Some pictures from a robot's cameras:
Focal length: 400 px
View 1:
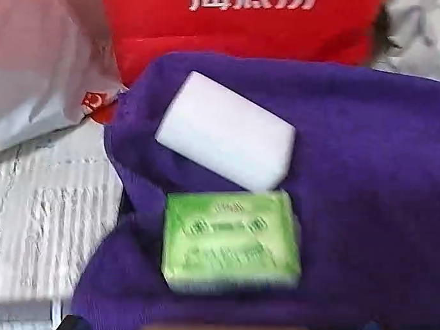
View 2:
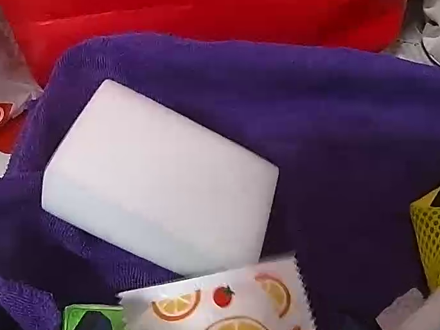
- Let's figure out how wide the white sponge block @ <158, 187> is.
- 56 mm
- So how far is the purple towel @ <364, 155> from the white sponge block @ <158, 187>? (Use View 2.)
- 115 mm
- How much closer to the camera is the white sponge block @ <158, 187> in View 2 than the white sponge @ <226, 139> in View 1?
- 107 mm
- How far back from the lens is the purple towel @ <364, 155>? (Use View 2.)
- 199 mm
